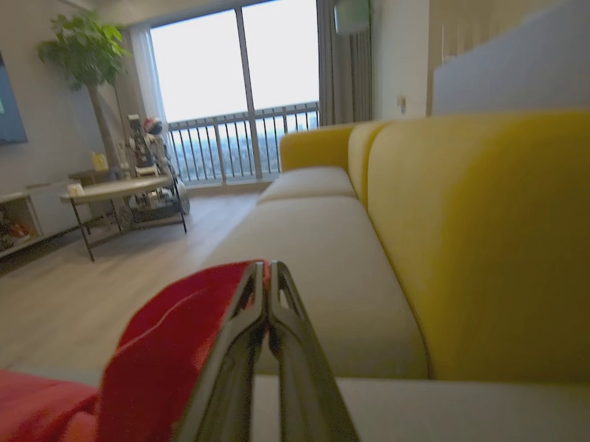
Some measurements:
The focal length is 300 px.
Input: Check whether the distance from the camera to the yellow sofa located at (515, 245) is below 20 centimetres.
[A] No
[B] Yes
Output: A
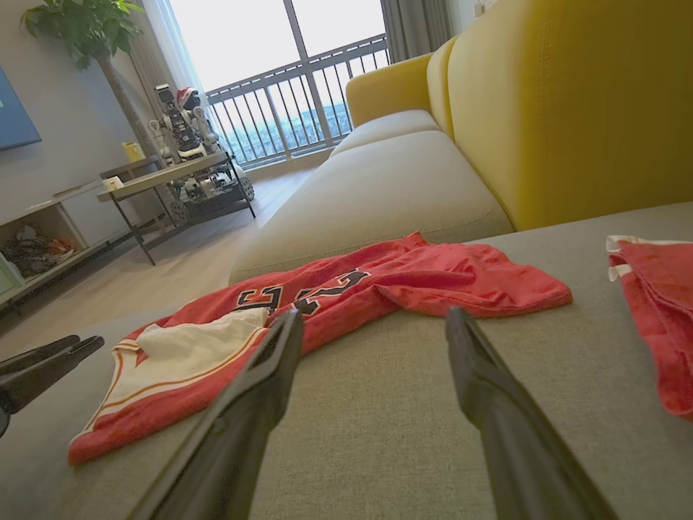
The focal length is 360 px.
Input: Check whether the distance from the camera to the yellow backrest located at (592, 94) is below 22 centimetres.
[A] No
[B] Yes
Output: A
